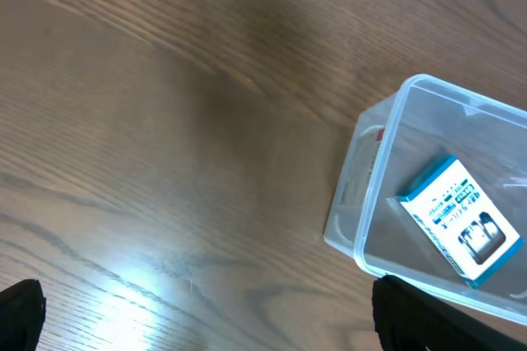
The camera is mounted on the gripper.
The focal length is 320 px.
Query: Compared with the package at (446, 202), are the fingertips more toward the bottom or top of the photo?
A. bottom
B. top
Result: A
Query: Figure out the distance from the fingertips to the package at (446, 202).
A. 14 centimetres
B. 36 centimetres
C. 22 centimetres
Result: B
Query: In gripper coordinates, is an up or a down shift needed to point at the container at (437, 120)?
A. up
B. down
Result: B
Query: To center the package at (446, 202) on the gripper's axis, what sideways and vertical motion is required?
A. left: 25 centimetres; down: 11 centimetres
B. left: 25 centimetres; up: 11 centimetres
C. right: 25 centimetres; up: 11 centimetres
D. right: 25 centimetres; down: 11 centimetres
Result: D
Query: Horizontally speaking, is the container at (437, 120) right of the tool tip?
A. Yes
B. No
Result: A
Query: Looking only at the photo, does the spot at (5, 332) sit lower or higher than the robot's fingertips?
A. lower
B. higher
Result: A
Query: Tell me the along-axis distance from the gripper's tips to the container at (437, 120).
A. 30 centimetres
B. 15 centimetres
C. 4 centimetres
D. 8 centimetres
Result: A
